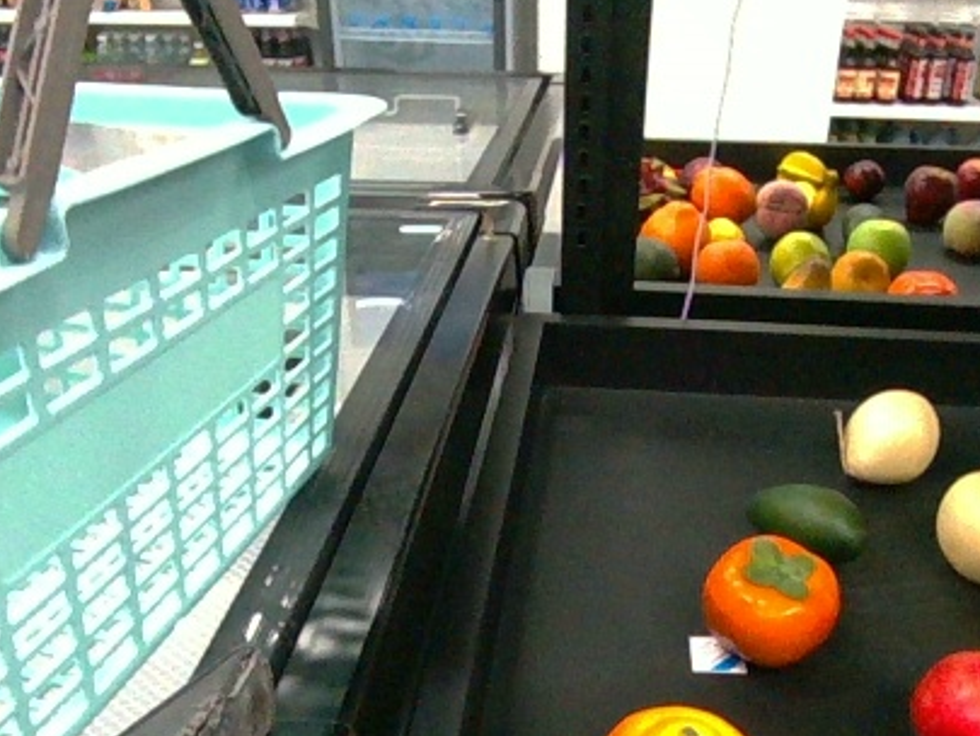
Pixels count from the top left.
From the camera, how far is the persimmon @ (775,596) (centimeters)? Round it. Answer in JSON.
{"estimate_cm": 60}
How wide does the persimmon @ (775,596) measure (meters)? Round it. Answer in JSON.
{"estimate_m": 0.08}
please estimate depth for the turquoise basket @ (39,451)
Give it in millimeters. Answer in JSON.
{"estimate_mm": 288}
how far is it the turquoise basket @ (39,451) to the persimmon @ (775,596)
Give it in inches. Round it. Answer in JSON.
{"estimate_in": 17}
